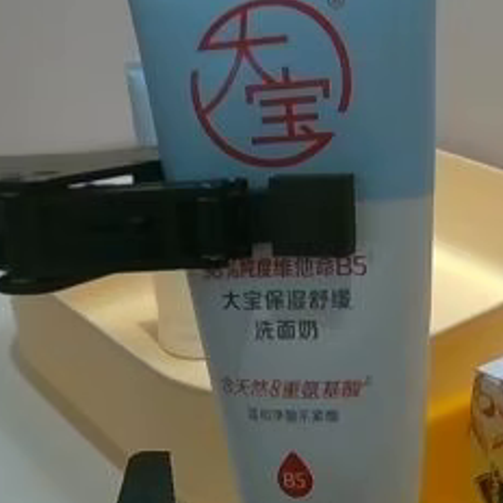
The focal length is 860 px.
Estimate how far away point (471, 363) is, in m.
0.43
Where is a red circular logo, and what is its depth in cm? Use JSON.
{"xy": [269, 109], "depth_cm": 19.1}
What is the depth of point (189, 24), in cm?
19.0
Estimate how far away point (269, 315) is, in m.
0.20
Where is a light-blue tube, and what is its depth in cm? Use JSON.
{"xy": [285, 29], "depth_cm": 18.5}
